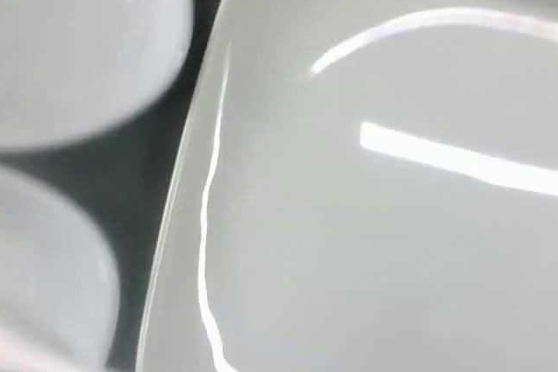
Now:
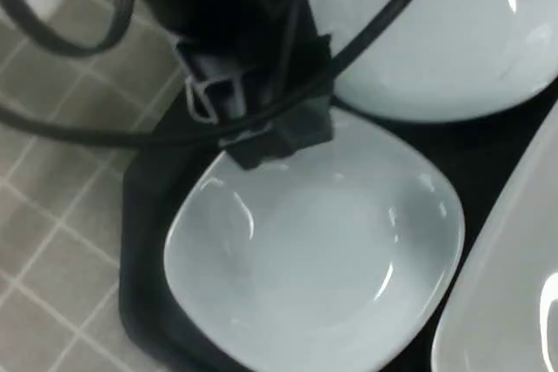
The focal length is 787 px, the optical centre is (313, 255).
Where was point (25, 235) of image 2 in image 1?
out of view
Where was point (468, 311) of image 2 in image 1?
[170, 343]
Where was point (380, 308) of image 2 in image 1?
[79, 364]
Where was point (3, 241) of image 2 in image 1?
out of view
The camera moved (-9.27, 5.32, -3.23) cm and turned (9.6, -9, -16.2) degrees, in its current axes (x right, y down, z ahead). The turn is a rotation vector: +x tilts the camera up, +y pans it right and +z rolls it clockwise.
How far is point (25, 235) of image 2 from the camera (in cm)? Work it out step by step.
In image 1: out of view, so can't triangulate
Depth ~ 42.0 cm
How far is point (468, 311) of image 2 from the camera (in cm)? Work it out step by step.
In image 1: (170, 343)
Lens distortion: small
Corrected for the turn = (170, 343) rotated by (-9.6, 9, 16.2) degrees = (254, 449)
Parallax in x = 254 - 468 = -214 px
Pixels from centre = 254 - 313 = -59 px
Depth = (focal length * move right - pixels from centre * move ahead) / parallax = (787 * (-9.27) - (-59) * (-3.23)) / (-214) = (-7295.49 - 190.57) / (-214) = -7486.06 / (-214) = 35.0 cm
